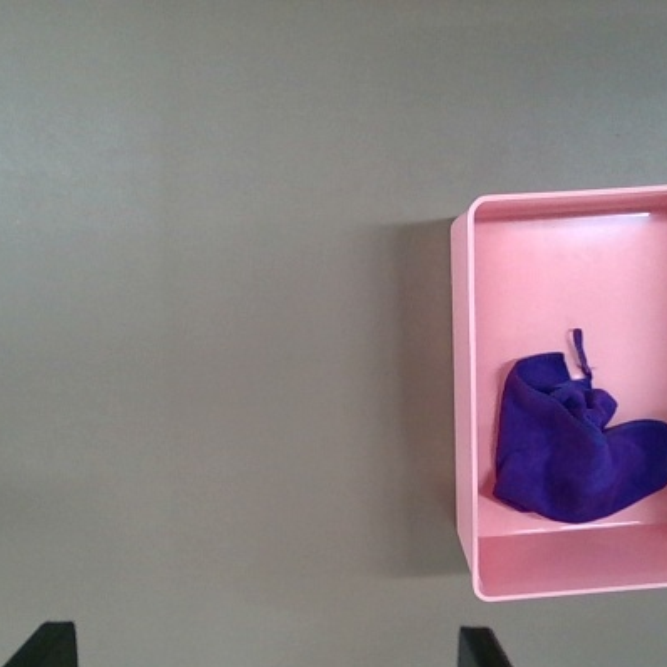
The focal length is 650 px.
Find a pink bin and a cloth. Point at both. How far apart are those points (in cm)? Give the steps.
Pink bin: at (465, 404), depth ≈ 54.6 cm
Cloth: at (580, 458), depth ≈ 56.1 cm
Offset in the image plane ≈ 11.4 cm
Depth offset = 56.1 - 54.6 = 1.5 cm
Total distance = √(offset in the image plane² + depth offset²) = √(11.4² + 1.5²) = 11.5 cm
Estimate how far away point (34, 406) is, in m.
0.587
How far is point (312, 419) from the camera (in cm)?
59.6
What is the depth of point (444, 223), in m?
0.558
